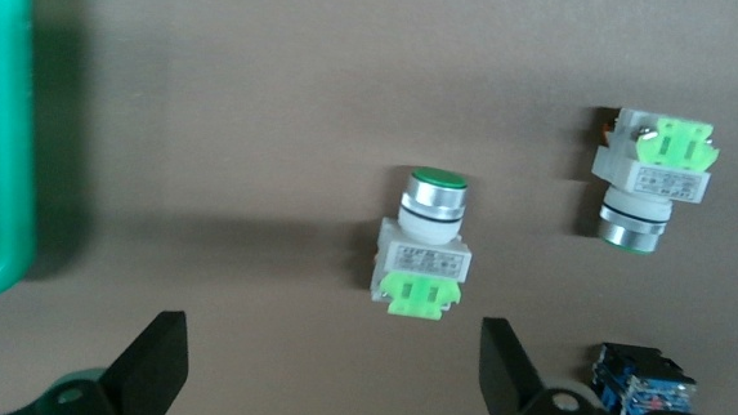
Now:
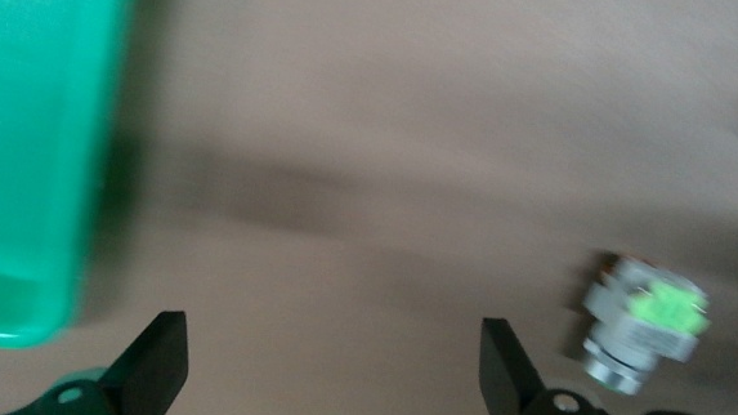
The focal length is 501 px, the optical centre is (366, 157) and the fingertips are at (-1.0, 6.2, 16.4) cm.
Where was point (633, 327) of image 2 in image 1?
[644, 174]
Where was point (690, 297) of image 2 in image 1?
[701, 131]
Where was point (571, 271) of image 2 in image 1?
[570, 136]
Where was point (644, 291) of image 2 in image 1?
[651, 133]
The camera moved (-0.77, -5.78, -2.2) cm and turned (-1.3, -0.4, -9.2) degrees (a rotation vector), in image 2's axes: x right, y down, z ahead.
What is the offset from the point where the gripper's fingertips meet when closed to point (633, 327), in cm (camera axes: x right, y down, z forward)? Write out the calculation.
In image 1: (644, 174)
Lens distortion: small
Without the rotation = (644, 174) rotated by (1.3, 0.4, 9.2) degrees = (643, 207)
Parallax in y = 207 - 327 = -120 px
Pixels from centre = 207 - 157 = 50 px
Depth = (focal length * move down - pixels from centre * move ahead) / parallax = (501 * (-5.78) - 50 * (-2.2)) / (-120) = (-2895.78 - (-110)) / (-120) = -2785.78 / (-120) = 23.2 cm
Right of the camera ~ 12.5 cm
Down from the camera ~ 8.0 cm
Offset = (right, down, depth) - fingertips = (12.5, 8.0, 23.2) - (-1.0, 6.2, 16.4) = (13.5, 1.8, 6.8) cm
If I closed now, would that point be between the fingertips? no
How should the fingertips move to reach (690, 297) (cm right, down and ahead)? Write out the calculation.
In image 1: (701, 131)
Lens distortion: small
Without the rotation = (701, 131) rotated by (1.3, 0.4, 9.2) degrees = (707, 174)
Parallax in y = 174 - 297 = -123 px
Pixels from centre = 174 - 157 = 17 px
Depth = (focal length * move down - pixels from centre * move ahead) / parallax = (501 * (-5.78) - 17 * (-2.2)) / (-123) = (-2895.78 - (-37.4)) / (-123) = -2858.38 / (-123) = 23.2 cm
Right of the camera ~ 15.2 cm
Down from the camera ~ 6.6 cm
Offset = (right, down, depth) - fingertips = (15.2, 6.6, 23.2) - (-1.0, 6.2, 16.4) = (16.2, 0.4, 6.8) cm
If I closed now, would that point be between the fingertips? no
